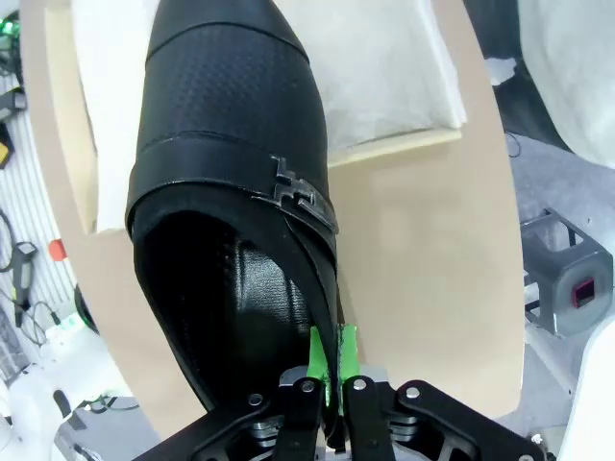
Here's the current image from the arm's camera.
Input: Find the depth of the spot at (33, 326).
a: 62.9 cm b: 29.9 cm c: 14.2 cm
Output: a
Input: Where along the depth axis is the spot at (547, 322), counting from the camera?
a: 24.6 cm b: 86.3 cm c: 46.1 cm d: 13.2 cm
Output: b
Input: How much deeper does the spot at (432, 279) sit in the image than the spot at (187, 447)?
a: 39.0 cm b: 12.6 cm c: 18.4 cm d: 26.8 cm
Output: d
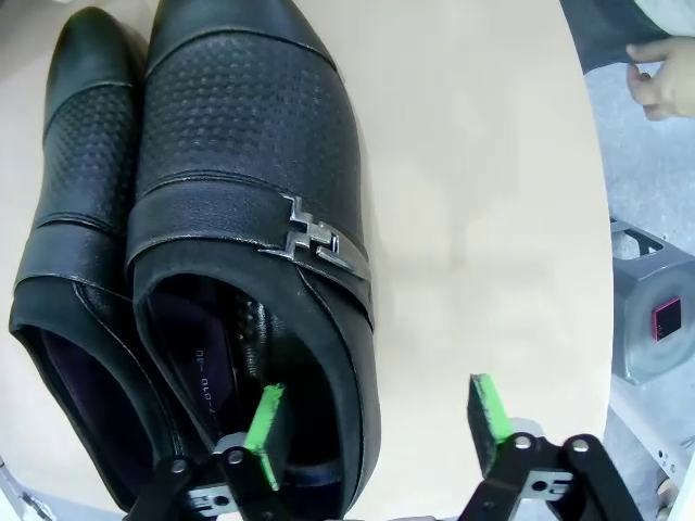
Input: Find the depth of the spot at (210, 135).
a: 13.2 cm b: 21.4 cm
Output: a
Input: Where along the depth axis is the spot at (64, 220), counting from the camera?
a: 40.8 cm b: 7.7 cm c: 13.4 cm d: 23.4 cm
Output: c
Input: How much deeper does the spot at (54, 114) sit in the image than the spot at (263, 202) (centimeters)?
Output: 2.7 cm
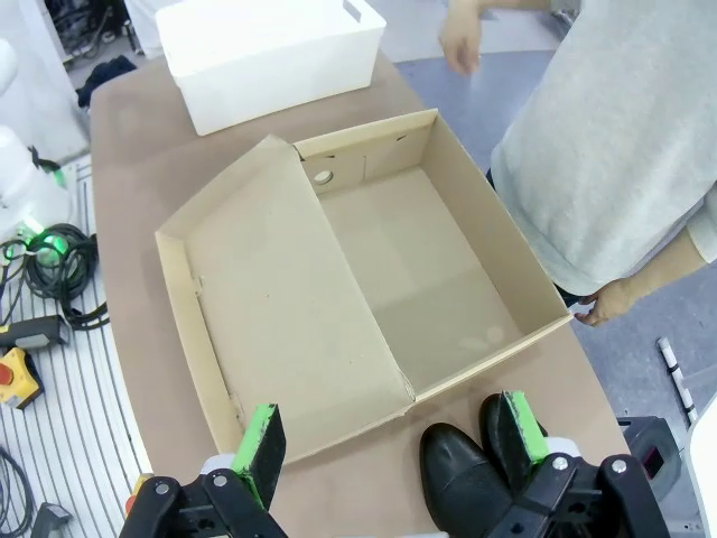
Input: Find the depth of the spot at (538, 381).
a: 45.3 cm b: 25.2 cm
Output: a
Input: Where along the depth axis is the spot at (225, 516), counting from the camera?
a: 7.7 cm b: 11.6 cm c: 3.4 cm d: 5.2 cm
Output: a
